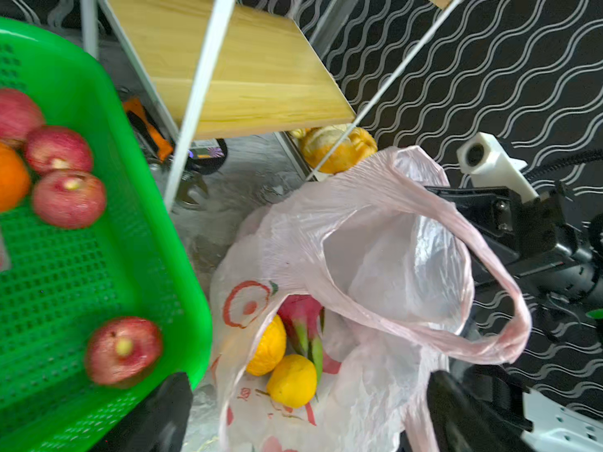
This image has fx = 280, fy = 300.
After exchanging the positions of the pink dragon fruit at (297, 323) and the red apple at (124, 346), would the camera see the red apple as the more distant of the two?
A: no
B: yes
B
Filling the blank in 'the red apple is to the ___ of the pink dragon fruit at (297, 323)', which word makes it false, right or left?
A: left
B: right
B
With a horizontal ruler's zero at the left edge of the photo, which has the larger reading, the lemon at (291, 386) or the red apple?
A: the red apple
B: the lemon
B
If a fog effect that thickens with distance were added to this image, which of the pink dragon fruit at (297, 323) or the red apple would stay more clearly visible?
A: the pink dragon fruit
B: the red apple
B
